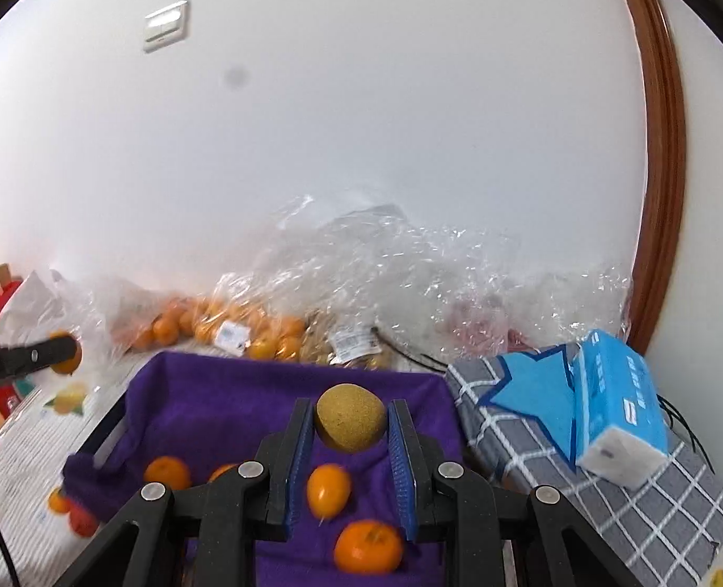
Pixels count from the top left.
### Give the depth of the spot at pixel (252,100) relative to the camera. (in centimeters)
Approx. 38.0cm.

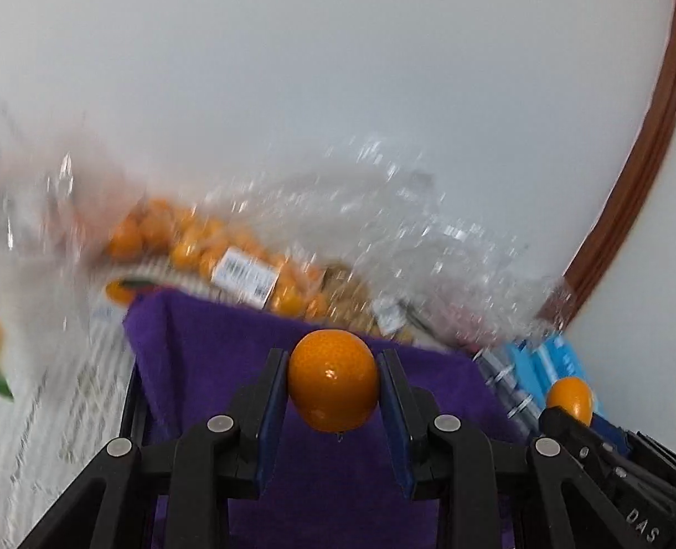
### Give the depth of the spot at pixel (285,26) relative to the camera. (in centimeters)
Approx. 28.7cm.

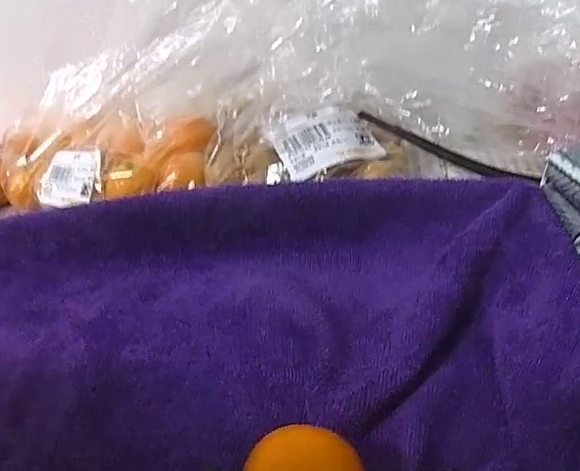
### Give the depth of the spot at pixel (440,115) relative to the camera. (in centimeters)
Approx. 25.6cm.

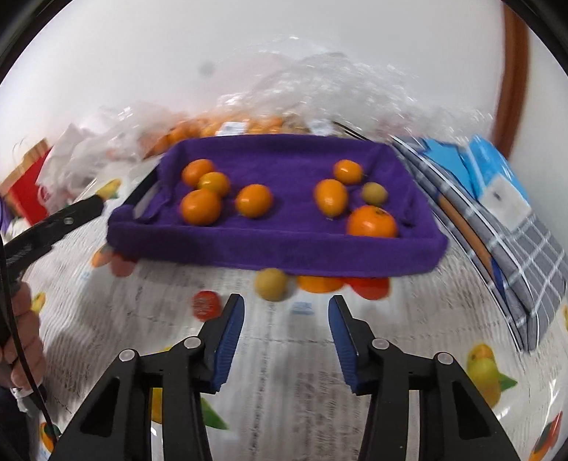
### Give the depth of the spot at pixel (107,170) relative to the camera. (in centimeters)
Approx. 36.0cm.

